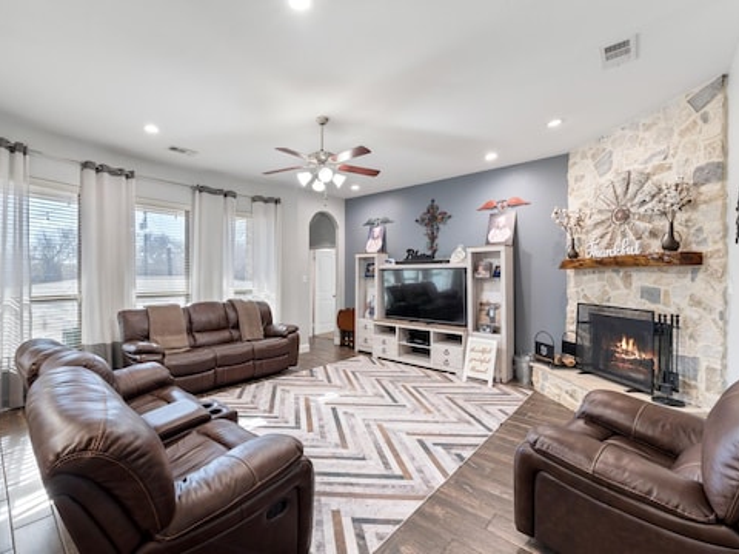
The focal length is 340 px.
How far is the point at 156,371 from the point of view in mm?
2450

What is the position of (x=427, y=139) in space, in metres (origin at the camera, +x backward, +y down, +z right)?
(-3.80, -1.48, 0.58)

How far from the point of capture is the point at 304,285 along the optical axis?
6.04 m

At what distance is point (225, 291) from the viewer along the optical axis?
484 cm

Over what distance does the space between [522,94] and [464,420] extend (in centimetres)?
282

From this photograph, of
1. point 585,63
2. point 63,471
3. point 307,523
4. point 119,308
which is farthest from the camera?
point 119,308

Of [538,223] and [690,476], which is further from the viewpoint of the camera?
[538,223]

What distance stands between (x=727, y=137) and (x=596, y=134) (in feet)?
3.47

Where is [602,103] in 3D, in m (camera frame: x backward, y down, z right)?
(-3.22, -1.48, 1.94)

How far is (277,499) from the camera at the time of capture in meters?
1.31

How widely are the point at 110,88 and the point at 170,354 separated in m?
2.63

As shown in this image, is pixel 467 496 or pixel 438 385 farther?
pixel 438 385

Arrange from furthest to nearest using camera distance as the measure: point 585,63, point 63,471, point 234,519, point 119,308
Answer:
1. point 119,308
2. point 585,63
3. point 234,519
4. point 63,471

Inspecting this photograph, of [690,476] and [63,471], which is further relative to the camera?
[690,476]

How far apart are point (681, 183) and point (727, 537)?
2.94 metres

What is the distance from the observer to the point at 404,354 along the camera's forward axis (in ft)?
17.3

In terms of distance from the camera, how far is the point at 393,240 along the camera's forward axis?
6017mm

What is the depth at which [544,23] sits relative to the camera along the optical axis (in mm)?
2153

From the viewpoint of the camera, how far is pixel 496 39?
2.26m

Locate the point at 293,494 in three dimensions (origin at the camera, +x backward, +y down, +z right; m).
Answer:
(-1.41, 0.91, -0.33)

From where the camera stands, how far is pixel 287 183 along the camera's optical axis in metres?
5.59

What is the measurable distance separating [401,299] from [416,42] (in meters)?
3.71

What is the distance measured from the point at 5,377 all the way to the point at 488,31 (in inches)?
189
